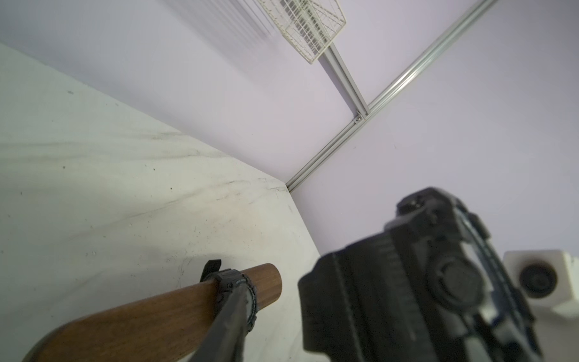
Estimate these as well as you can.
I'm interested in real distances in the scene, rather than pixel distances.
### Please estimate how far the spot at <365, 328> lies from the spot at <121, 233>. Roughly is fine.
32 centimeters or so.

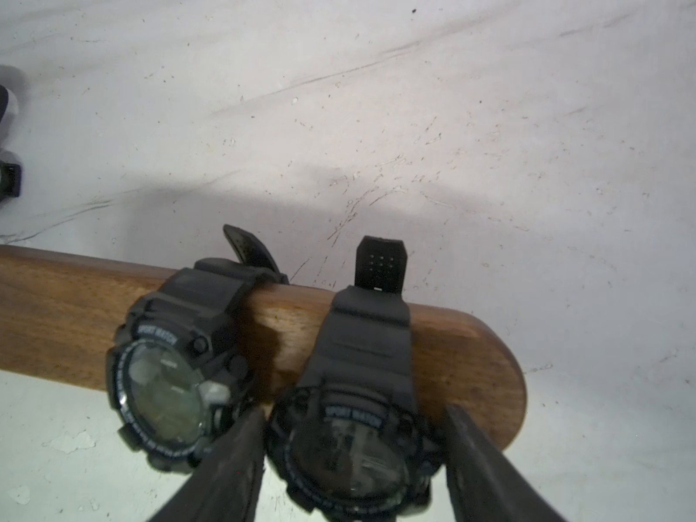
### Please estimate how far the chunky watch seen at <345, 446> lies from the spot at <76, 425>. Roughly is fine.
23 centimeters or so.

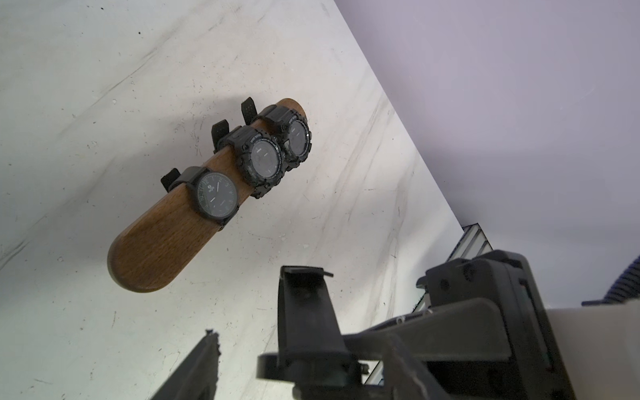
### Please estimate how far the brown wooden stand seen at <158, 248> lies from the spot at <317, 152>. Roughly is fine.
30 centimeters or so.

